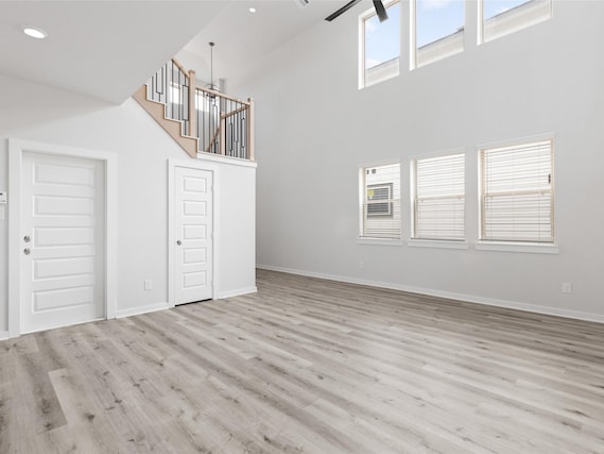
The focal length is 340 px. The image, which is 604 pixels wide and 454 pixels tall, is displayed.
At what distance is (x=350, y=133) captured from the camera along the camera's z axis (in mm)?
6870

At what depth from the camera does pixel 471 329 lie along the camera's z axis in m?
3.84

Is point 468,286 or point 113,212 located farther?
point 468,286

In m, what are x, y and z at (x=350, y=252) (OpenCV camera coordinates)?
(0.98, 0.51, 6.87)

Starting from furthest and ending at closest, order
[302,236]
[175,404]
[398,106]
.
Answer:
[302,236] → [398,106] → [175,404]

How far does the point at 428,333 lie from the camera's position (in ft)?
12.1

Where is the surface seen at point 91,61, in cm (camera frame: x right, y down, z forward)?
(-198, -156, 317)

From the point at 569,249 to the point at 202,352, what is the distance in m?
4.57

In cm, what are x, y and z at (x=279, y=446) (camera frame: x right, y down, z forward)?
(-12, 116, 180)

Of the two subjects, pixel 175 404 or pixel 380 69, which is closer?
pixel 175 404

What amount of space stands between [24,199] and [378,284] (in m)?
5.40

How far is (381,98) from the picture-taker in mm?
6346

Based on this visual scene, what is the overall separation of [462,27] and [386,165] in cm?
241

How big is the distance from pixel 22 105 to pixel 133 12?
2.19 m

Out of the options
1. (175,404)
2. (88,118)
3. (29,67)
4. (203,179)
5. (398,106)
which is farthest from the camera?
(398,106)

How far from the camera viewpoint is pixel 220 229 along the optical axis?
5408mm

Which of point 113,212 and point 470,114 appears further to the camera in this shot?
point 470,114

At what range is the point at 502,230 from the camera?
5.00 meters

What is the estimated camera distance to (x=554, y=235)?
14.8 feet

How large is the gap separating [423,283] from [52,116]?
5.68 m

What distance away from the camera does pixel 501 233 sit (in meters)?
5.02

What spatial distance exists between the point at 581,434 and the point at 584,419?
0.20 meters

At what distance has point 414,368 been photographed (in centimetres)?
280
